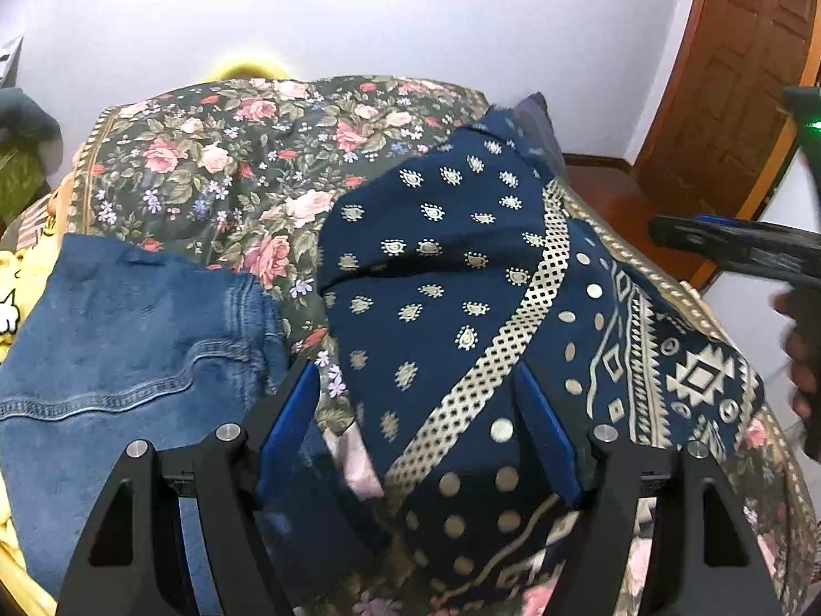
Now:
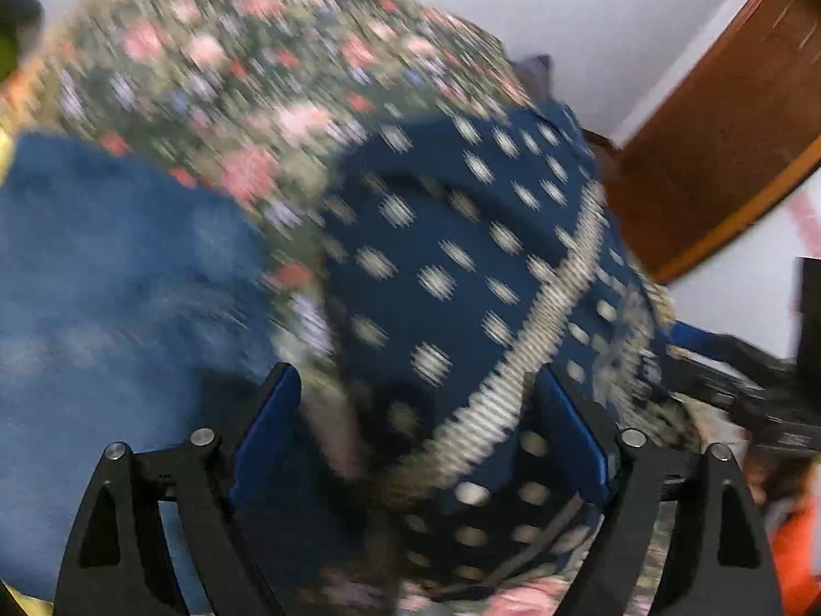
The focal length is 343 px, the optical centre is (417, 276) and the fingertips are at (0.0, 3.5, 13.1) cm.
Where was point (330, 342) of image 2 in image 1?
[341, 382]
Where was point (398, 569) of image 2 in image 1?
[414, 579]
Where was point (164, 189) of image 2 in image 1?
[191, 271]
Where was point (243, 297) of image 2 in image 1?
[264, 345]
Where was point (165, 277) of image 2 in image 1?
[199, 335]
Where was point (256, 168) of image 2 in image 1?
[271, 251]
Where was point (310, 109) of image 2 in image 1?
[312, 195]
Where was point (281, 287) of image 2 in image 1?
[306, 346]
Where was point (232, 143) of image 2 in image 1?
[250, 234]
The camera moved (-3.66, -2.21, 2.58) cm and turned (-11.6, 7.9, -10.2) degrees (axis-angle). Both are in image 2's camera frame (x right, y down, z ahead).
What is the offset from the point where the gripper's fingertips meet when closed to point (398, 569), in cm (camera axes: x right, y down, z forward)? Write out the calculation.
Match in image 1: (414, 579)
Lens distortion: large, but it has little effect on this depth
Without the rotation = (414, 579) rotated by (11.6, -7.9, 10.2) degrees = (328, 469)
Shift in y = 469 - 569 = -100 px
Pixels from centre = 469 - 276 = 193 px
Depth = (focal length * move down - pixels from centre * move ahead) / shift = (343 * (-2.21) - 193 * 2.58) / (-100) = (-758.03 - 497.94) / (-100) = -1255.97 / (-100) = 12.6 cm
Right of the camera: about -1.0 cm
Down from the camera: about 14.9 cm
From the fingertips = (right, down, depth) - fingertips = (-1.0, 14.9, 12.6) - (0.0, 3.5, 13.1) = (-1.0, 11.4, -0.5) cm
Between the fingers? no
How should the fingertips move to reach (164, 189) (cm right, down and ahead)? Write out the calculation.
Match in image 1: (191, 271)
Lens distortion: too large to triangulate
Estimated depth: about 13.0 cm
Right of the camera: about -12.4 cm
Down from the camera: about -4.2 cm
From the fingertips = (right, down, depth) - fingertips = (-12.4, -4.2, 13.0) - (0.0, 3.5, 13.1) = (-12.4, -7.7, -0.1) cm
Between the fingers? no
